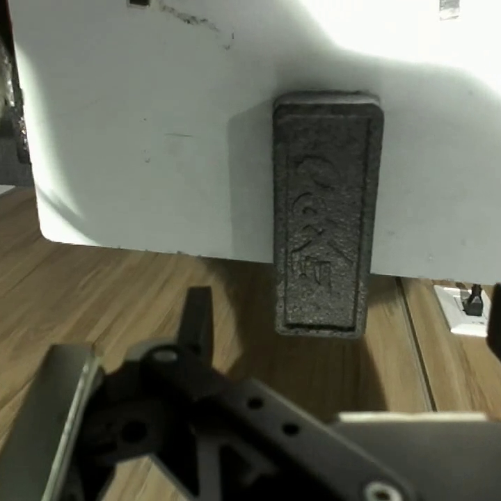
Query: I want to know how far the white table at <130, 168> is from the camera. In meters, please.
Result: 0.282 meters
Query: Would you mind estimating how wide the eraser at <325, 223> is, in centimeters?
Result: 4.8 centimeters
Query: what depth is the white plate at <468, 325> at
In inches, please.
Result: 30.3 inches
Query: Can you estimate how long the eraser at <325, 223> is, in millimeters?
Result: 123 millimeters
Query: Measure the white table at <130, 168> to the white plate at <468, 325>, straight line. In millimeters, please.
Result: 642 millimeters
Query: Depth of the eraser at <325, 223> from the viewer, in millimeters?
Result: 248 millimeters
